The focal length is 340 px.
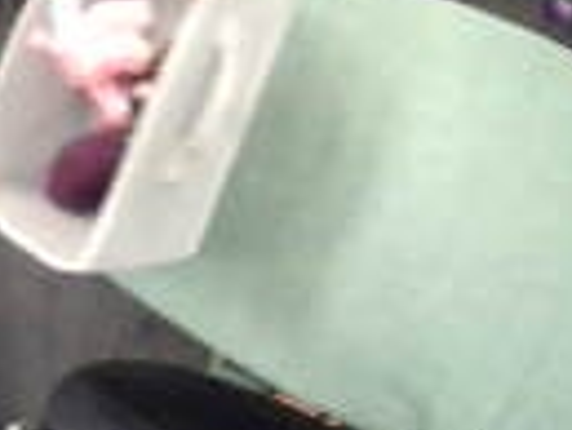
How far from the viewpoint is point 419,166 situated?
1.181ft

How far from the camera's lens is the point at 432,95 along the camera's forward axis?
35.3cm

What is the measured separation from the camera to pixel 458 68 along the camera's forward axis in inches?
13.56

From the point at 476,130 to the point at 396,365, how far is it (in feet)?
0.85

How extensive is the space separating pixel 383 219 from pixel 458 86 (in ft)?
0.54

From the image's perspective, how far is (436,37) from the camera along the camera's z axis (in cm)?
34.8

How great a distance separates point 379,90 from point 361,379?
1.036 ft

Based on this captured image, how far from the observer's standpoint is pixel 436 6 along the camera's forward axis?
1.135 ft

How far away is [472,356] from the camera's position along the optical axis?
0.35 m

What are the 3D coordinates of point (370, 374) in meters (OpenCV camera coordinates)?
(0.098, 0.176, 0.374)

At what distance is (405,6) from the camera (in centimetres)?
35.5

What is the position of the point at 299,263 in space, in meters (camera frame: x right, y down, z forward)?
(0.016, 0.054, 0.391)

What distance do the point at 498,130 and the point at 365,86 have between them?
5.96 inches

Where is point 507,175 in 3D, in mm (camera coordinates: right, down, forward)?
(233, -33, 336)

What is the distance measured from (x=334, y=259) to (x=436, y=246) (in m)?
0.11

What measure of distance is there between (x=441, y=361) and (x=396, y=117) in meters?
0.26

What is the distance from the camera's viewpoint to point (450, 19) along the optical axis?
0.34m

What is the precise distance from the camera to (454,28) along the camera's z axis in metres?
0.34
